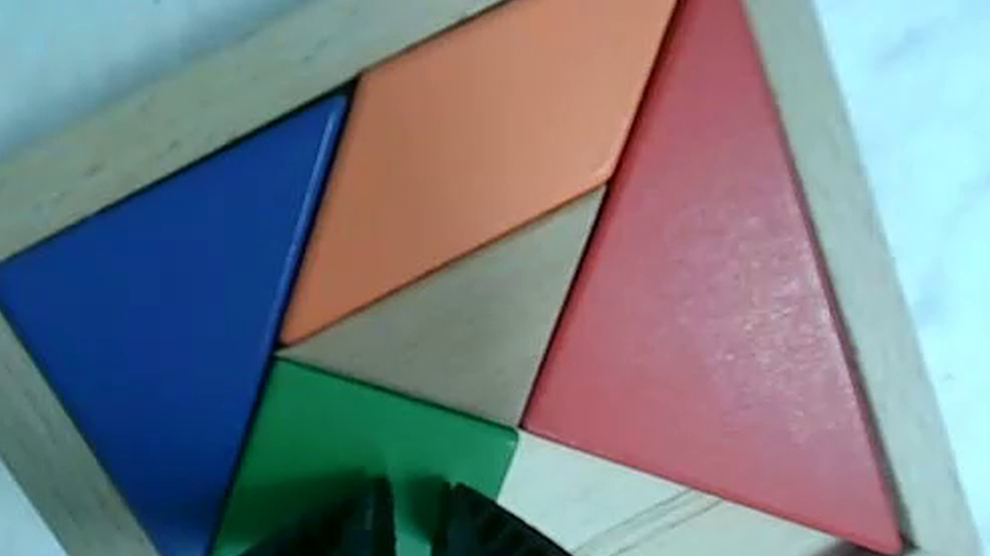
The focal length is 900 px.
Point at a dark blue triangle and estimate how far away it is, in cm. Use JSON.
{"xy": [167, 332], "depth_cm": 11.3}
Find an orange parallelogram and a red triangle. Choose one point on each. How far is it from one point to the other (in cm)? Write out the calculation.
Orange parallelogram: pixel (488, 111), depth ≈ 11.5 cm
Red triangle: pixel (719, 322), depth ≈ 13.0 cm
Difference across the image ≈ 4.2 cm
Depth difference = 13.0 − 11.5 = 1.5 cm
Straight-line distance = √(difference across the image² + depth difference²) = √(4.2² + 1.5²) = 4.5 cm
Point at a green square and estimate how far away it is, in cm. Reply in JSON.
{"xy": [360, 450], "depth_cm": 12.1}
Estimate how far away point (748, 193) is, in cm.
12.6
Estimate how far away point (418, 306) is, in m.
0.119
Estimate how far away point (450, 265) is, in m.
0.119
